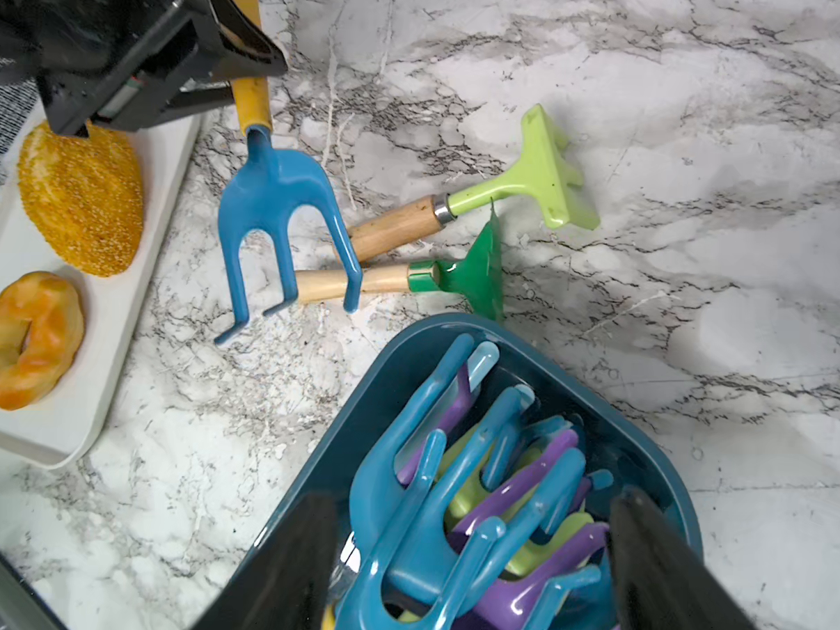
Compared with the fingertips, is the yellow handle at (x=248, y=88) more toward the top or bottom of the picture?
top

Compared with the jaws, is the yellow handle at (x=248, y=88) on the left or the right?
left

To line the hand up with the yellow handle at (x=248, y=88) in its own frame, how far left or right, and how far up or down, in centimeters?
11 to the left; 5 up

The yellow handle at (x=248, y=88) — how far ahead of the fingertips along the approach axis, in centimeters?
18

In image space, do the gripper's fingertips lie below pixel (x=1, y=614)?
no

